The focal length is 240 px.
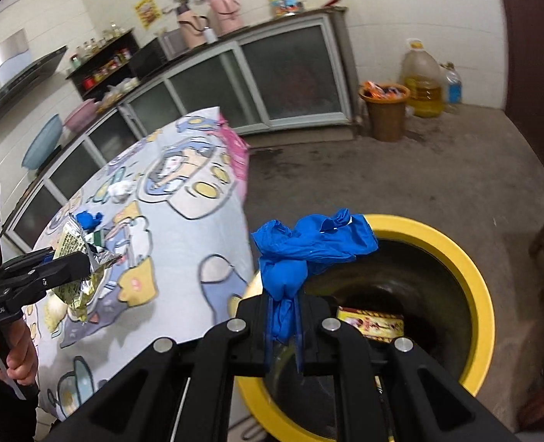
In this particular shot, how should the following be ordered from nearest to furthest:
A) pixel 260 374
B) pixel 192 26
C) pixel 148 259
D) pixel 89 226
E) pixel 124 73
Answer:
1. pixel 260 374
2. pixel 148 259
3. pixel 89 226
4. pixel 192 26
5. pixel 124 73

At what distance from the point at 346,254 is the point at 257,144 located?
144.5cm

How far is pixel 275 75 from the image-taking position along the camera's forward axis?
3.492ft

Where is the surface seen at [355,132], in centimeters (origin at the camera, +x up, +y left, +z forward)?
(48.8, -46.0, 119.0)

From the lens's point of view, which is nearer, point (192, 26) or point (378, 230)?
point (378, 230)

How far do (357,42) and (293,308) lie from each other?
168.0cm

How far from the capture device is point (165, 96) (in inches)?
53.53

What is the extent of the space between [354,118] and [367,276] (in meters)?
1.042

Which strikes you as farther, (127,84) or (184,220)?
(127,84)

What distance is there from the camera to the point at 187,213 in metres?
0.332

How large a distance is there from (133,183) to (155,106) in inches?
53.82

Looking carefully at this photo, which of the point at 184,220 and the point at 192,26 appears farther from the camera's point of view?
the point at 192,26

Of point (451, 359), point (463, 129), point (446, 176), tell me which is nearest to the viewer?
point (451, 359)

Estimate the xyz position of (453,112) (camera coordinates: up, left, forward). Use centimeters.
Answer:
(72.3, -119.4, 110.1)

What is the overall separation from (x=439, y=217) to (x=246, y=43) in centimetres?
117.7

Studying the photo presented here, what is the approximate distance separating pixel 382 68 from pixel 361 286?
1.556 m

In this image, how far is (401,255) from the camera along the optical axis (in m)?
0.262

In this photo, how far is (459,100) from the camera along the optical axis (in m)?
1.036

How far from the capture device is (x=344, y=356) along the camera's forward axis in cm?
6.3

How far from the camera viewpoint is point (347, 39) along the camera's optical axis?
1.003m

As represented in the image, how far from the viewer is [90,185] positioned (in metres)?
0.650

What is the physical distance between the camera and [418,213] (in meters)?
0.780

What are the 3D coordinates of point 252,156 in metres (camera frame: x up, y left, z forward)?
(0.404, 0.124, 1.437)
